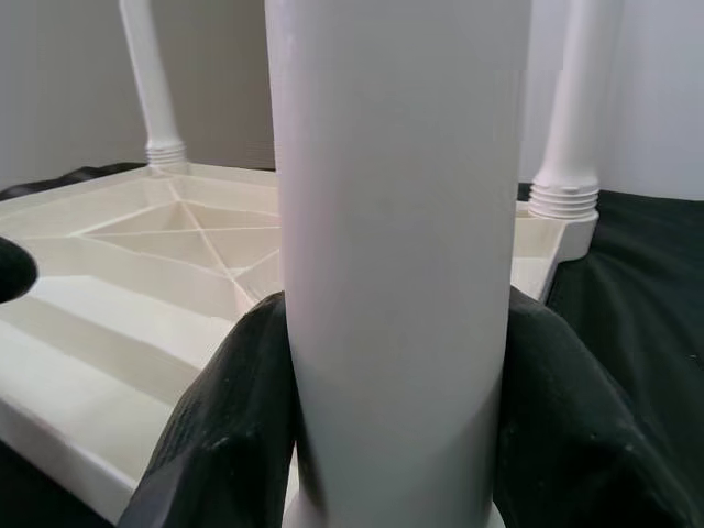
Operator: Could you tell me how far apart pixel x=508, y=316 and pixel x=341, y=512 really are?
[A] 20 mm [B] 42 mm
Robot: B
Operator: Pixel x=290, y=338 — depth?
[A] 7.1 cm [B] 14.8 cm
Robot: A
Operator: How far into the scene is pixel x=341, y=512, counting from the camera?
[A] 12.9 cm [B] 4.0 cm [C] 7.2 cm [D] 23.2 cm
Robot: C
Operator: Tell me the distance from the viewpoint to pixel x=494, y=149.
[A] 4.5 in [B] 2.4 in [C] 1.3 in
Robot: B
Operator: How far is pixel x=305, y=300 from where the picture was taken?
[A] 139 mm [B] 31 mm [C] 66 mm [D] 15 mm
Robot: C
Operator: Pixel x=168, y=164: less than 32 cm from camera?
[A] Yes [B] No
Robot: B
